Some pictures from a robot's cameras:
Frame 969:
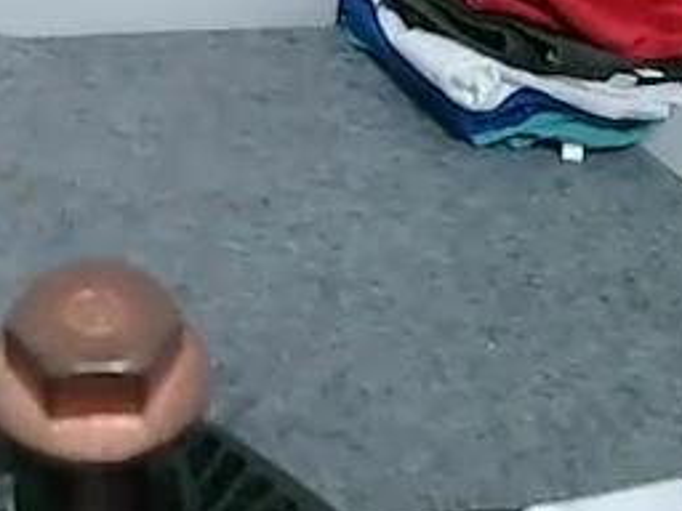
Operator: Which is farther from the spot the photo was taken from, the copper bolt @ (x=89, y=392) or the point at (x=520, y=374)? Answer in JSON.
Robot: {"estimate": "point at (x=520, y=374)"}
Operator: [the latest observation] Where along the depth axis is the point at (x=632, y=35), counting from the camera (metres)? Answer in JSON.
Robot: {"estimate_m": 0.728}
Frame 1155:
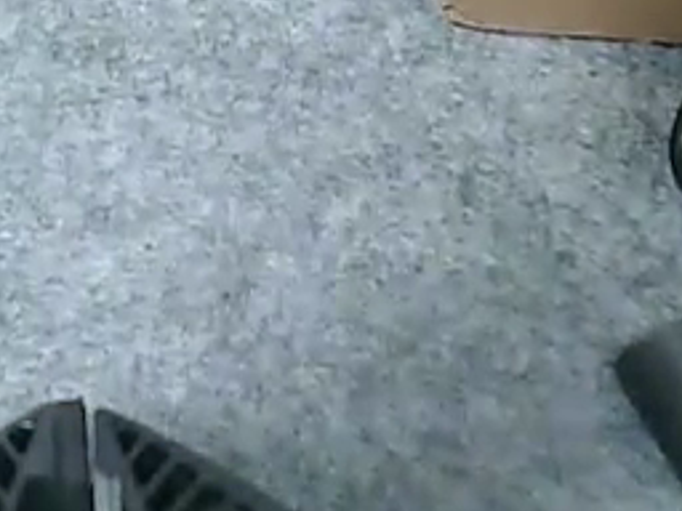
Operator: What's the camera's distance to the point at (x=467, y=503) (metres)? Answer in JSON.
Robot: {"estimate_m": 0.184}
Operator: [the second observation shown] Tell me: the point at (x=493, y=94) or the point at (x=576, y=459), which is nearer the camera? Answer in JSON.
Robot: {"estimate": "point at (x=576, y=459)"}
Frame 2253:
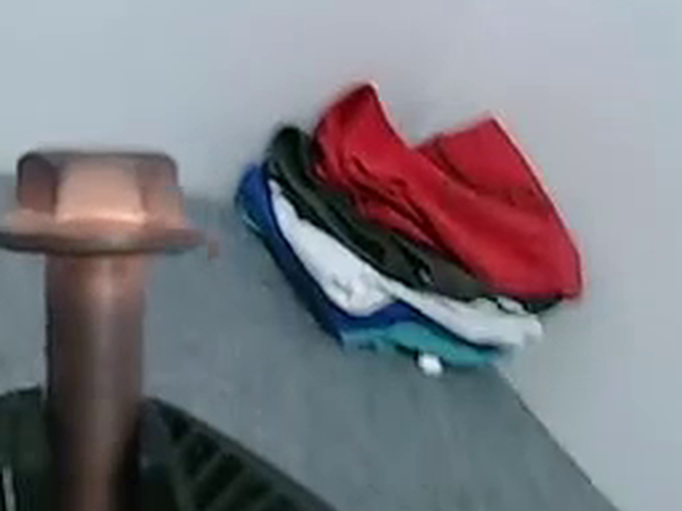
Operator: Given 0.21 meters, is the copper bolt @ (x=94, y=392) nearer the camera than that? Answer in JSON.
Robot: {"estimate": true}
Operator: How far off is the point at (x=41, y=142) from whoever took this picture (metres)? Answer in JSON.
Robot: {"estimate_m": 0.649}
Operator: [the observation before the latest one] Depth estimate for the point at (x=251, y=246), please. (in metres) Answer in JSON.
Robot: {"estimate_m": 0.195}
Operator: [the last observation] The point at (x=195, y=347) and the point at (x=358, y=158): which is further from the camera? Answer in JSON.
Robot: {"estimate": "point at (x=358, y=158)"}
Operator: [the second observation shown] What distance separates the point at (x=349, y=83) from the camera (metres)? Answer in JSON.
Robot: {"estimate_m": 0.215}
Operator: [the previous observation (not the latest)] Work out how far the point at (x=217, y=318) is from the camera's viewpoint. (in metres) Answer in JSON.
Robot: {"estimate_m": 0.188}
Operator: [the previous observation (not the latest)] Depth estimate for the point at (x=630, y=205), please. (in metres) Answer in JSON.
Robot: {"estimate_m": 0.215}
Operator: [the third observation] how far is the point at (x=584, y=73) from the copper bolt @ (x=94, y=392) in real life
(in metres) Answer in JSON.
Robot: {"estimate_m": 0.711}
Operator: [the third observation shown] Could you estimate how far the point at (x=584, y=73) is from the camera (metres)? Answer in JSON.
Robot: {"estimate_m": 0.795}
